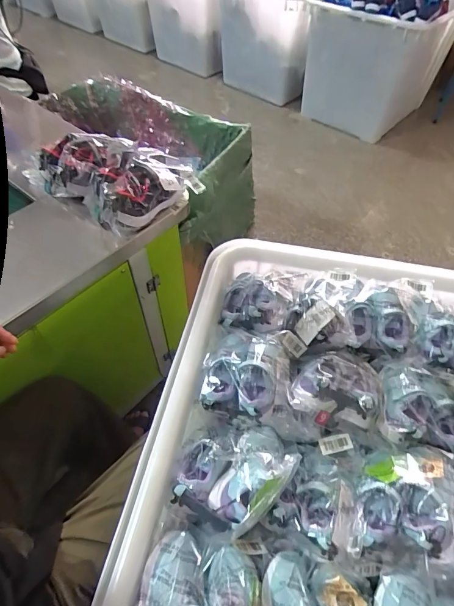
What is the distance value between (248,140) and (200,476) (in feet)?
3.381

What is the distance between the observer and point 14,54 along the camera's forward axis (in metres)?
1.180

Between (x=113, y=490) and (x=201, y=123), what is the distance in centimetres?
111.2

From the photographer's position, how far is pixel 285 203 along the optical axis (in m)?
1.947

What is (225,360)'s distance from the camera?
1.930 ft

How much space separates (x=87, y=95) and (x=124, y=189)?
918mm

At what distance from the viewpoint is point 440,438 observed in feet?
1.807

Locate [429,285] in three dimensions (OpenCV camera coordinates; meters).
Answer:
(0.406, -0.035, 0.693)

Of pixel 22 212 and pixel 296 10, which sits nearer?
pixel 22 212

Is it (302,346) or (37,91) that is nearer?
(302,346)

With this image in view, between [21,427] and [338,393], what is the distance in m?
0.553

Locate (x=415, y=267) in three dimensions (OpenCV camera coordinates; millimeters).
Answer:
(397, -75, 727)

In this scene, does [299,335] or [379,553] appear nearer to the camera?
[379,553]

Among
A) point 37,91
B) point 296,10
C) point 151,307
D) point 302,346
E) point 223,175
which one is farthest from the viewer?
point 296,10

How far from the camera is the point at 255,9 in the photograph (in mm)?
2142

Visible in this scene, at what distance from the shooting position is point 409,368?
609 millimetres

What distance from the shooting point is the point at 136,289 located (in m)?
0.811

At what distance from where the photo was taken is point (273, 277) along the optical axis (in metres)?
0.708

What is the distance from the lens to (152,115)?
4.213 feet

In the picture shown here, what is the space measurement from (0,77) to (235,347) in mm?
1297

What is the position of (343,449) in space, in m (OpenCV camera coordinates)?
(0.193, 0.244, 0.575)

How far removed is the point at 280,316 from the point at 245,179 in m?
0.731

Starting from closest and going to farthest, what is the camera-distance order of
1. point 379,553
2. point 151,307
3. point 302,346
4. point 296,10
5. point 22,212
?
1. point 379,553
2. point 302,346
3. point 22,212
4. point 151,307
5. point 296,10
